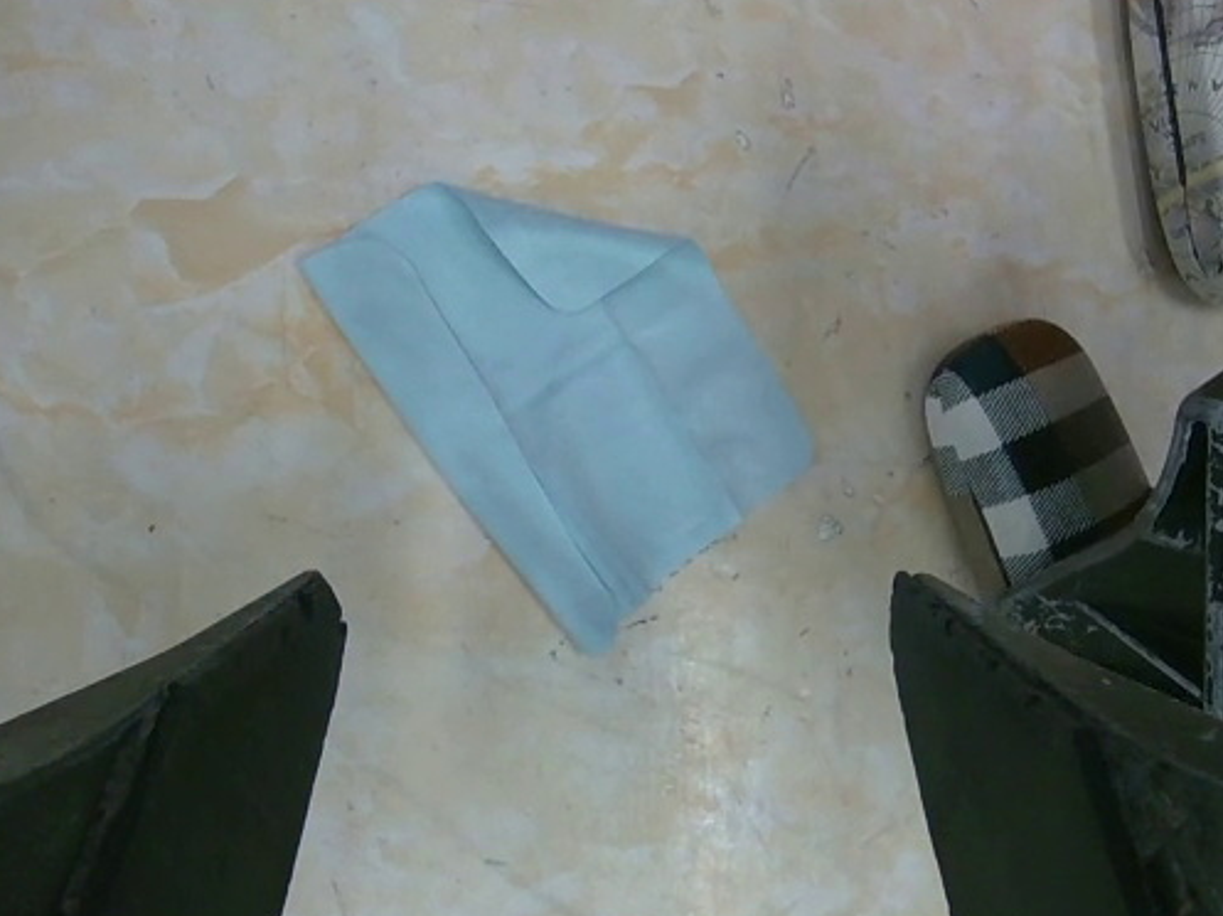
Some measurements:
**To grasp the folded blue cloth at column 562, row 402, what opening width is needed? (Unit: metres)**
About 0.106 m across.

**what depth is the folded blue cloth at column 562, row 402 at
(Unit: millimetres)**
I'd say 285 mm.

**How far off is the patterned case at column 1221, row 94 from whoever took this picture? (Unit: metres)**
Around 0.331 m.

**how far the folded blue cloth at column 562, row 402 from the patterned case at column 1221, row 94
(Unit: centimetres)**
Estimated: 25.7 cm.

